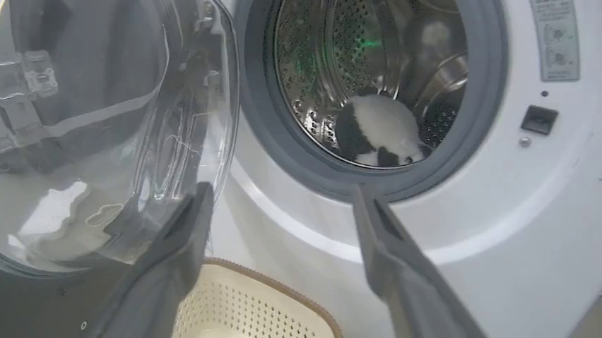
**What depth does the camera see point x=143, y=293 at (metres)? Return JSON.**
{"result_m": 0.070}

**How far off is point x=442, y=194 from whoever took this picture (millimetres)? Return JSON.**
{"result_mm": 386}

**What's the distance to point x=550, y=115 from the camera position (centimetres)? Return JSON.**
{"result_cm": 30.2}

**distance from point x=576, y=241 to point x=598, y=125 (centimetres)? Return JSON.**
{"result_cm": 10.4}

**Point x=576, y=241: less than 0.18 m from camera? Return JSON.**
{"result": false}

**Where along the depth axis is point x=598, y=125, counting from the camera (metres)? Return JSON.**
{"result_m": 0.271}

